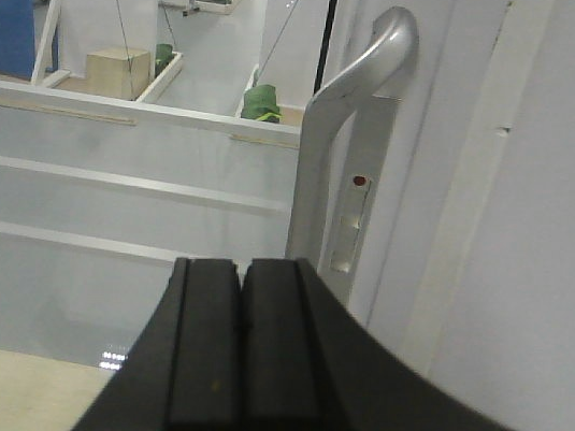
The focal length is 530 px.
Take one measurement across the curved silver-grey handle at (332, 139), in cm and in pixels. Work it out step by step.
True size ≈ 18.7 cm
Opposite edges: (288, 237), (393, 8)
Size in pixels = √((393 - 288)² + (237 - 8)²) = 252 px
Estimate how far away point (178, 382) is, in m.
0.077
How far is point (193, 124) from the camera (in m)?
0.424
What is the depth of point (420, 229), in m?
0.378
